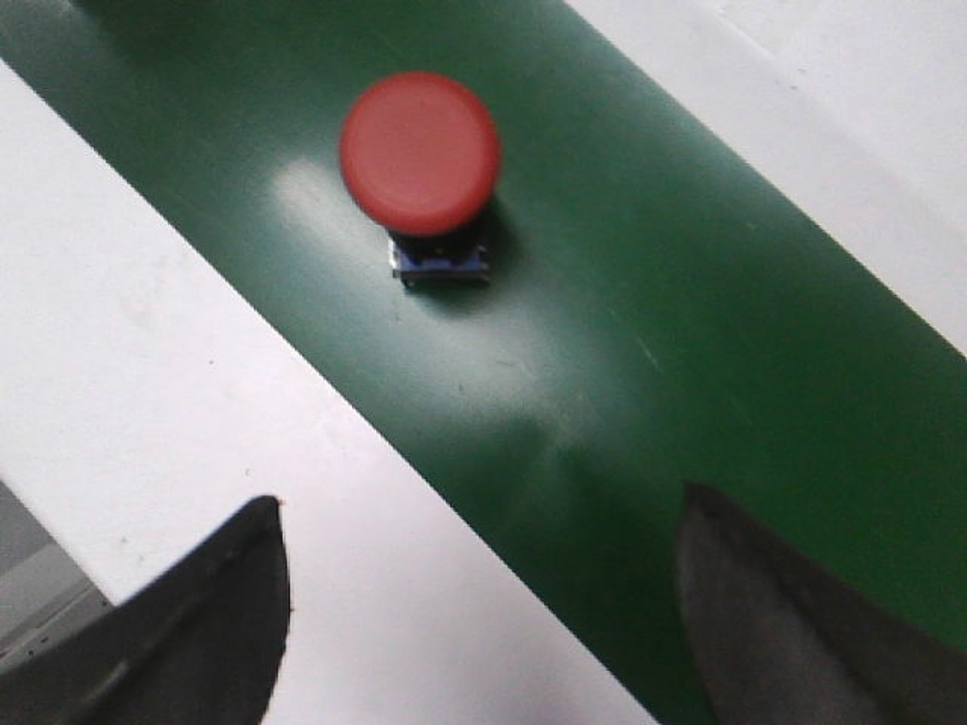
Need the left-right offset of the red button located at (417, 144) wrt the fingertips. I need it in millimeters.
left 18 mm
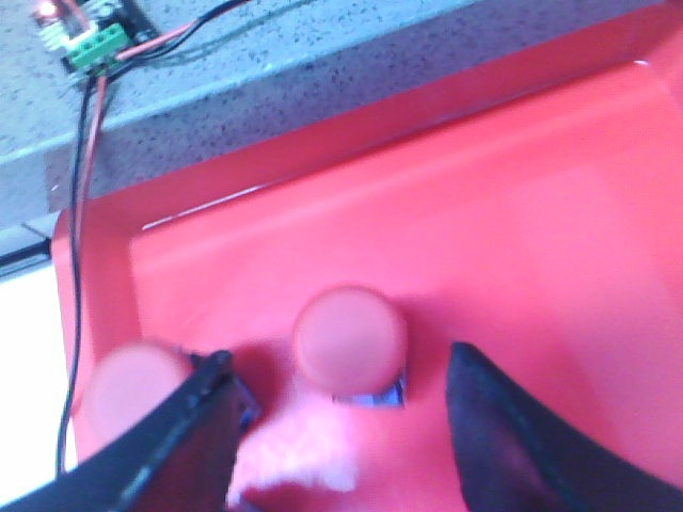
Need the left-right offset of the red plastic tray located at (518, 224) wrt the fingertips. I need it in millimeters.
right 82 mm
